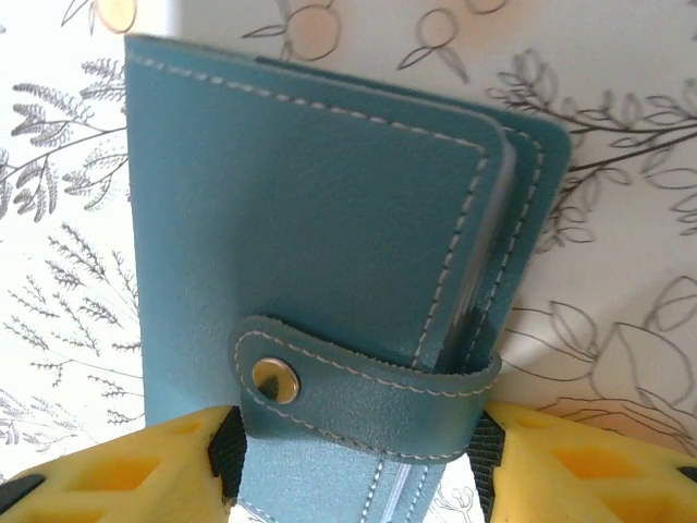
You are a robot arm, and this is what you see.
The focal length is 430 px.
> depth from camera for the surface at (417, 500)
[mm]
88 millimeters
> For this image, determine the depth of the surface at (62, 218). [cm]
12.5 centimeters
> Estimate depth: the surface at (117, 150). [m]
0.106 meters
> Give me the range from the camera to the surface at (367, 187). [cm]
6.4 centimeters
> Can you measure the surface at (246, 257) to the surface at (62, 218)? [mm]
82 millimeters
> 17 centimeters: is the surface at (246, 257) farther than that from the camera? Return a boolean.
false
